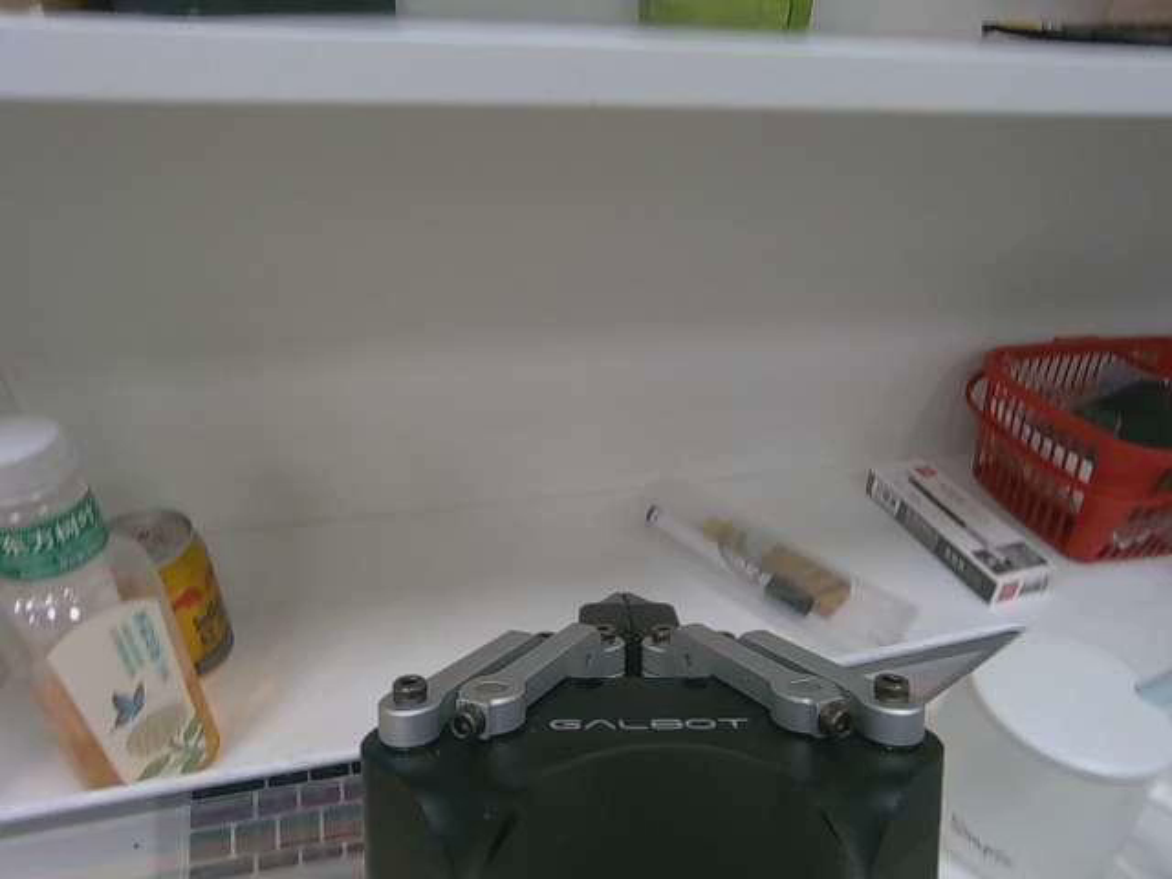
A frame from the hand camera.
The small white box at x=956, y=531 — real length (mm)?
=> 146 mm.
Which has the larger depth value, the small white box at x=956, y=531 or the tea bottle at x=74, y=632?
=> The small white box.
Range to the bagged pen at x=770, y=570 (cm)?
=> 50.7 cm.
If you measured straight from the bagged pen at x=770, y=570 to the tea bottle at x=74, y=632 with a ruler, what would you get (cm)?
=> 40.1 cm.
